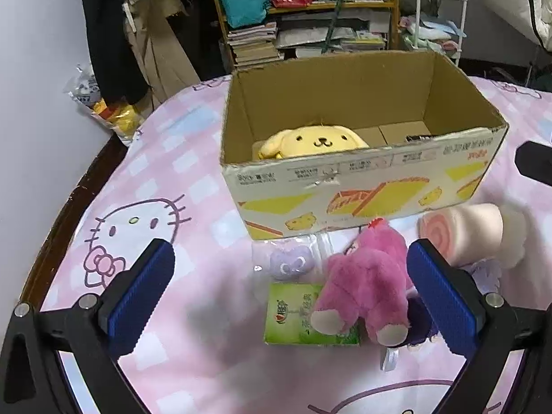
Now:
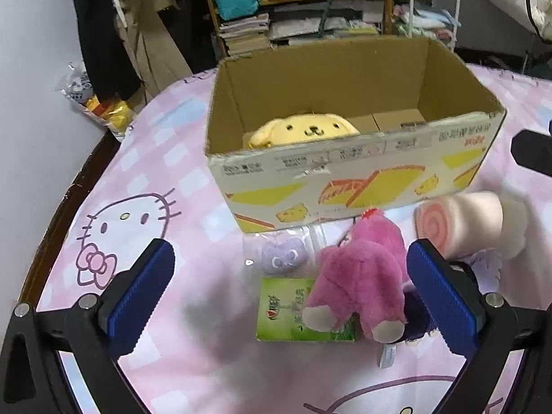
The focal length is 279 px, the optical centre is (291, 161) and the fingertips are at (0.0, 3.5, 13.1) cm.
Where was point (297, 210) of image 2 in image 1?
[305, 219]
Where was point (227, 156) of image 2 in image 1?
[242, 166]
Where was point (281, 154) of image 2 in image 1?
[293, 165]
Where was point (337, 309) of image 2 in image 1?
[344, 313]
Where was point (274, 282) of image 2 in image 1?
[282, 287]
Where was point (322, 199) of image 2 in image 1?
[330, 209]
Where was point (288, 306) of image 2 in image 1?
[296, 310]
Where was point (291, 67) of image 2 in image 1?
[300, 79]
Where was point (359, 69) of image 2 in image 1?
[367, 82]
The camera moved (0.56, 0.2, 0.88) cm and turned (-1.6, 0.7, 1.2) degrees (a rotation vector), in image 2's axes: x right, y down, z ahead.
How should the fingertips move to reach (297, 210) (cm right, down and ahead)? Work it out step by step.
Match in image 1: (305, 219)
Lens distortion: small
With the camera's turn undone = (305, 219) rotated by (1.6, -0.7, -1.2) degrees = (303, 211)
Parallax in x = 303 − 297 = 6 px, too small to triangulate
Depth ≈ 23.5 cm
Right of the camera = (x − centre x) × depth / focal length = (297 − 291) × 23.5 / 279 = 0.5 cm
Down from the camera = (y − centre y) × depth / focal length = (210 − 161) × 23.5 / 279 = 4.1 cm
From the fingertips = (right, down, depth) − fingertips = (0.5, 4.1, 23.5) − (0.0, 3.5, 13.1) = (0.5, 0.6, 10.4) cm
Is that point where the fingertips would close? no
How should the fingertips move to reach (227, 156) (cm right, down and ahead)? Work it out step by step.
Match in image 1: (242, 166)
Lens distortion: small
With the camera's turn undone = (242, 166) rotated by (1.6, -0.7, -1.2) degrees = (239, 159)
Parallax in x = 239 − 227 = 12 px
Pixels from centre = 239 − 291 = -52 px
Depth = (focal length × move right − pixels from centre × move ahead) / parallax = (279 × 0.56 − (-52) × 0.88) / 12 = (156.24 − (-45.76)) / 12 = 202 / 12 = 16.8 cm
Right of the camera = (x − centre x) × depth / focal length = (227 − 291) × 16.8 / 279 = -3.9 cm
Down from the camera = (y − centre y) × depth / focal length = (156 − 161) × 16.8 / 279 = -0.3 cm
From the fingertips = (right, down, depth) − fingertips = (-3.9, -0.3, 16.8) − (0.0, 3.5, 13.1) = (-3.9, -3.8, 3.7) cm
Is that point where the fingertips would close? no
